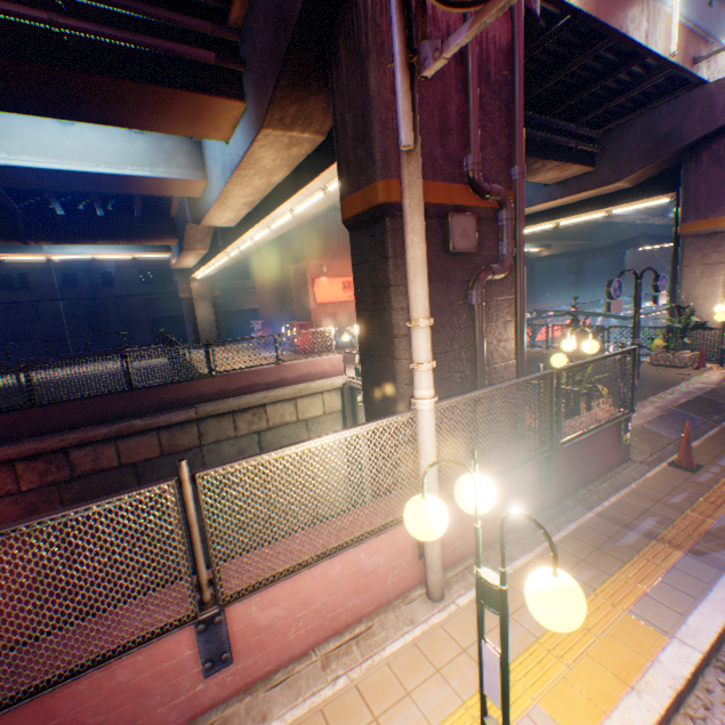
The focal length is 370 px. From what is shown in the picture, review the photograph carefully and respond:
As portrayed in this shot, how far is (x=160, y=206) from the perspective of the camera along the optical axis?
807 inches

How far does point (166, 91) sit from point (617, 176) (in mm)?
15615

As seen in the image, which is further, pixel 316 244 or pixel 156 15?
pixel 316 244

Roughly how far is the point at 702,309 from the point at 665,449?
956cm

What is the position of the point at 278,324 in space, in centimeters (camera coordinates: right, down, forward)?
(-678, -305, 2938)

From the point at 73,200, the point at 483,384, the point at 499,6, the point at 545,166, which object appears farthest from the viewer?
the point at 73,200

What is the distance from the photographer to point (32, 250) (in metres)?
22.8

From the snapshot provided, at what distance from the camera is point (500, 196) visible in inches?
238

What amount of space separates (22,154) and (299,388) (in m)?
10.7

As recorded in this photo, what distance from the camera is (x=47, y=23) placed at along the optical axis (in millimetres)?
6020

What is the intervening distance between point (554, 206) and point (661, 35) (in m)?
7.69

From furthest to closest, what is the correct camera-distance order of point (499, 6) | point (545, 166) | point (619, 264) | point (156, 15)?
1. point (619, 264)
2. point (545, 166)
3. point (156, 15)
4. point (499, 6)

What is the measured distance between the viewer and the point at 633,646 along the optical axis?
3.44 metres

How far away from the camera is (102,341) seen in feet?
131

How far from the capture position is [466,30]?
2.63 m

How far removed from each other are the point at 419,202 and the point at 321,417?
41.6 ft

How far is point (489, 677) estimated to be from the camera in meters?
2.42

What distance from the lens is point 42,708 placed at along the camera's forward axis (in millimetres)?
2563

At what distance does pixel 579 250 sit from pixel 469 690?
5345cm

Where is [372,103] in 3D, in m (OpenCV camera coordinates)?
(0.15, -3.68, 5.17)

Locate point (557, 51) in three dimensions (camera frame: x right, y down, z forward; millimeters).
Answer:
(5264, -8375, 9814)

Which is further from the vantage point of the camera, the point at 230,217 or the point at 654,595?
the point at 230,217
